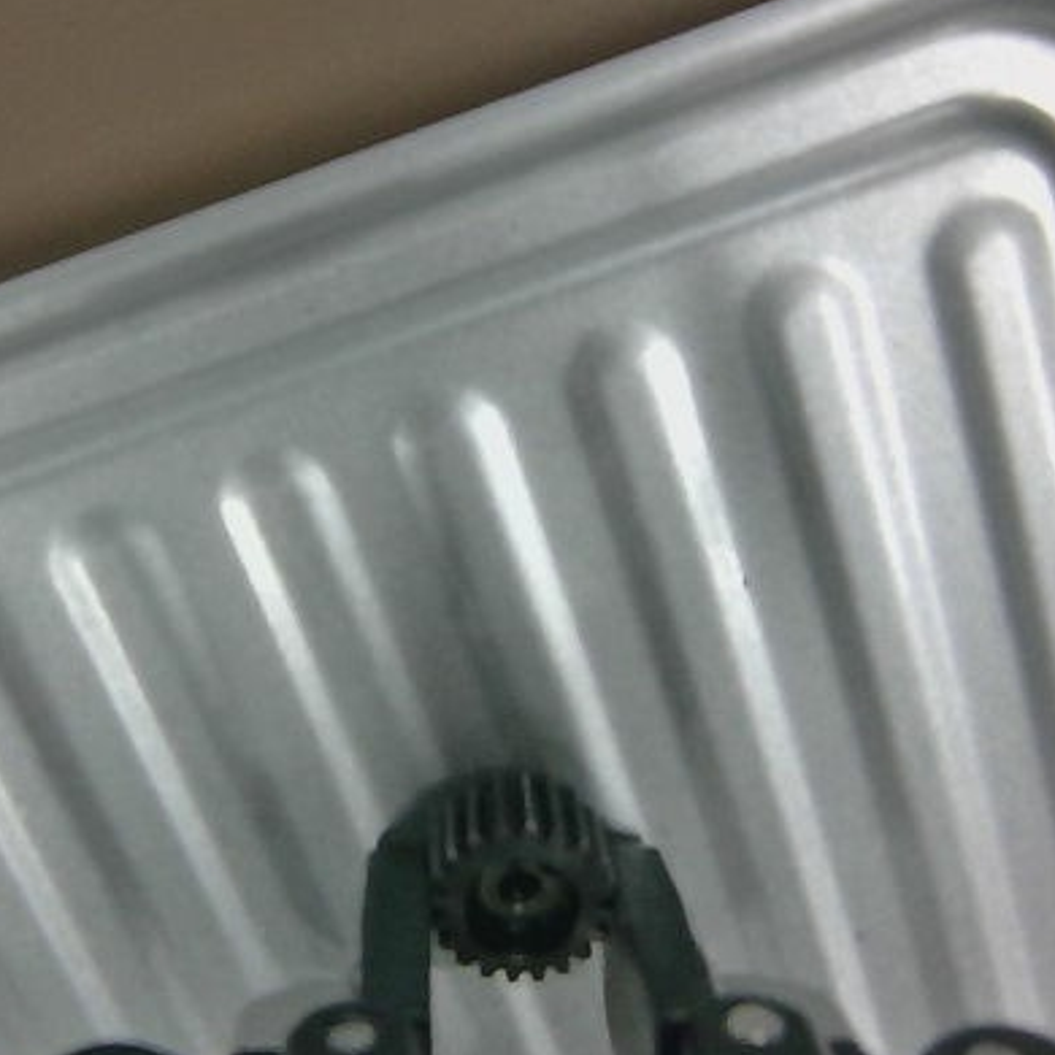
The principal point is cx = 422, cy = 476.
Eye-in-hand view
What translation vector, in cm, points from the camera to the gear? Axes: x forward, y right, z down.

14.6, 1.1, 4.6

